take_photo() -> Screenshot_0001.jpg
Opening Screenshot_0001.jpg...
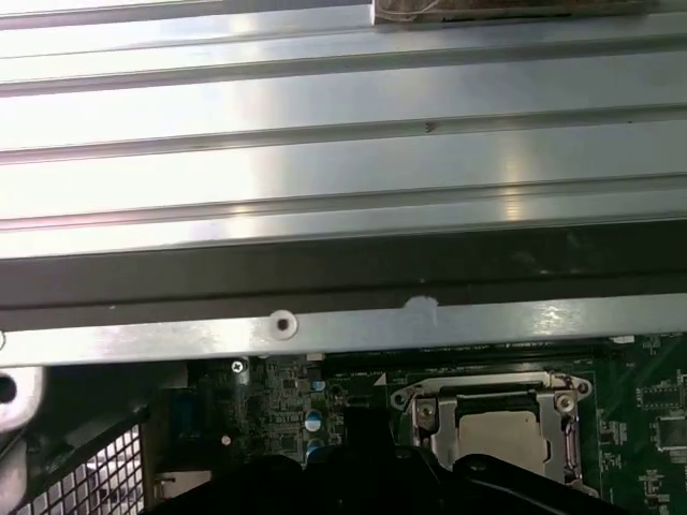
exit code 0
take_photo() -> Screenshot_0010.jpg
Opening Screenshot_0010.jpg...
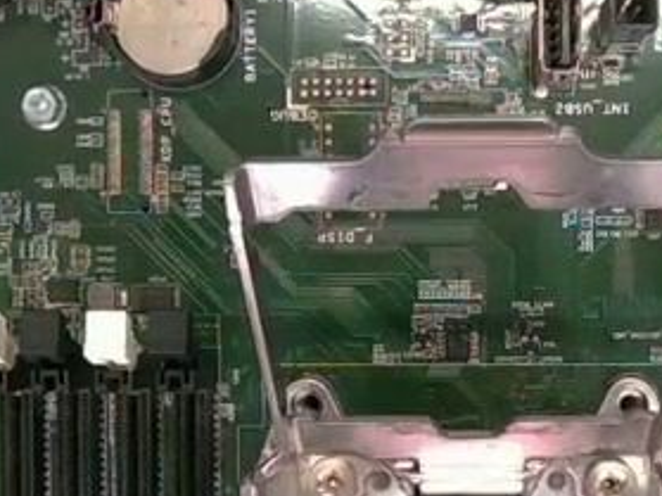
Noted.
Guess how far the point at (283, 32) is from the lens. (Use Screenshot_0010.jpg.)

0.168 meters

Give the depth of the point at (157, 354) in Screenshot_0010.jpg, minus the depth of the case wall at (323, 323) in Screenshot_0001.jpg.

0.083 meters

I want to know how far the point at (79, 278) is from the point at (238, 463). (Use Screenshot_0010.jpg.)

0.043 meters

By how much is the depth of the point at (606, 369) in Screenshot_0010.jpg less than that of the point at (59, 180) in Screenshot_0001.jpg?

0.091 meters

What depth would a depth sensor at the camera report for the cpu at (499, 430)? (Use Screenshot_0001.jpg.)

0.209 meters

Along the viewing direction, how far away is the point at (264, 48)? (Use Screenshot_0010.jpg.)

0.169 meters

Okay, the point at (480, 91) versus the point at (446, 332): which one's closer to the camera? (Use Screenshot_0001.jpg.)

The point at (446, 332)

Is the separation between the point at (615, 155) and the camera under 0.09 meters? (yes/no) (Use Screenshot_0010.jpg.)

No

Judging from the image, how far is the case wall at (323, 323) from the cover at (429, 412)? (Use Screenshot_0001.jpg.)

0.165 meters

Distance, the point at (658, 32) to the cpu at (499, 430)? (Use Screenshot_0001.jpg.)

0.241 meters

